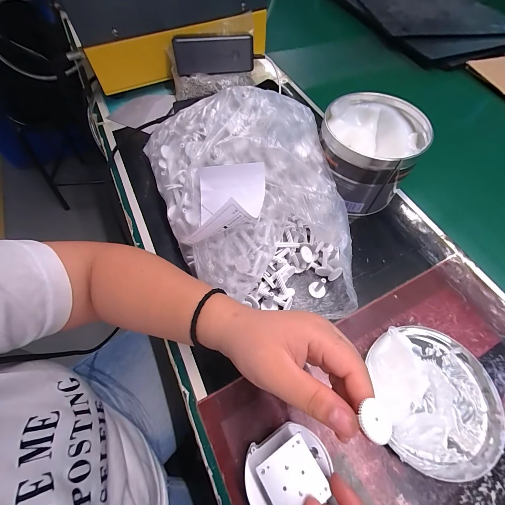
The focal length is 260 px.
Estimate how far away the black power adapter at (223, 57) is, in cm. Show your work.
Opposite edges: (175, 60), (263, 56)
Actual span ≈ 14.7 cm
Apparent span = sqrt((263 - 175)^2 + (60 - 56)^2) = 88 px
Depth = focal length * actual span / apparent span = 260 * 14.7 / 88 = 43.4 cm
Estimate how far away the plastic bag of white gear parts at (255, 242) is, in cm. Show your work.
Opposite edges: (250, 86), (331, 320)
Actual span ≈ 28.9 cm
Apparent span = sqrt((331 - 250)^2 + (320 - 86)^2) = 248 px
Depth = focal length * actual span / apparent span = 260 * 28.9 / 248 = 30.3 cm
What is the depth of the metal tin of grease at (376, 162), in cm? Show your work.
Opposite edges: (371, 92), (371, 214)
Actual span ≈ 17.0 cm
Apparent span = 214 - 92 = 122 px
Depth = focal length * actual span / apparent span = 260 * 17.0 / 122 = 36.2 cm
